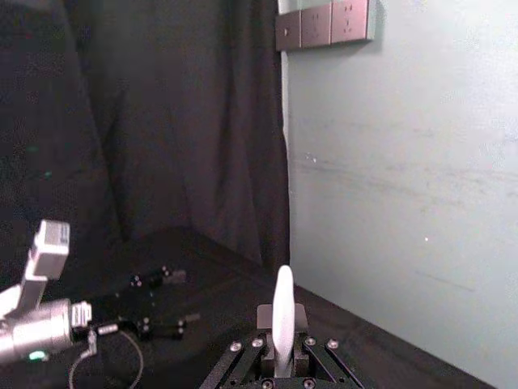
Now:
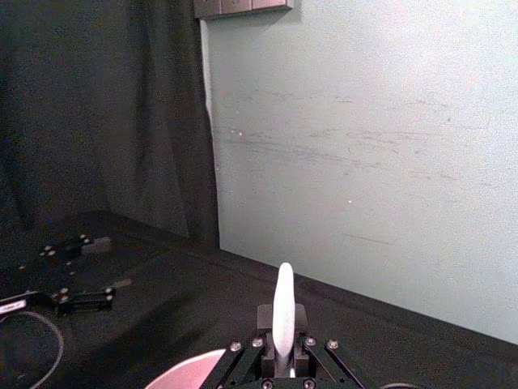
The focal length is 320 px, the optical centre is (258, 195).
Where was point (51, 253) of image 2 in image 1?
[139, 283]
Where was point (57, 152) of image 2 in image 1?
[152, 176]
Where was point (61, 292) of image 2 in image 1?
[144, 321]
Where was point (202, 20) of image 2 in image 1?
[283, 52]
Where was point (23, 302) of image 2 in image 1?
[116, 327]
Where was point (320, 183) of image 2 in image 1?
[394, 217]
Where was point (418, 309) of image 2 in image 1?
[505, 367]
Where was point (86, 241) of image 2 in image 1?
[166, 273]
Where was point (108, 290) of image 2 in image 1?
[180, 323]
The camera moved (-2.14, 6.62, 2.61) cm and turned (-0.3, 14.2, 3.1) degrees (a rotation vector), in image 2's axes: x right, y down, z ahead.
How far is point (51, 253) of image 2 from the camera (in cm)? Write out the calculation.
Match in image 1: (139, 283)
Lens distortion: small
Without the rotation = (139, 283) rotated by (0.3, -14.2, -3.1) degrees = (44, 303)
Parallax in y = 303 − 253 = 50 px
Pixels from centre = 303 − 195 = 108 px
Depth = (focal length × move down − pixels from centre × move ahead) ÷ parallax = (320 × 6.62 − 108 × 2.61) ÷ 50 = (2118.4 − 281.88) ÷ 50 = 1836.52 ÷ 50 = 36.7 cm
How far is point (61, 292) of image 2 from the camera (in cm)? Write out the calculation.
Match in image 1: (144, 321)
Lens distortion: small
Without the rotation = (144, 321) rotated by (0.3, -14.2, -3.1) degrees = (53, 344)
Parallax in y = 344 − 292 = 52 px
Pixels from centre = 344 − 195 = 149 px
Depth = (focal length × move down − pixels from centre × move ahead) ÷ parallax = (320 × 6.62 − 149 × 2.61) ÷ 52 = (2118.4 − 388.89) ÷ 52 = 1729.51 ÷ 52 = 33.3 cm
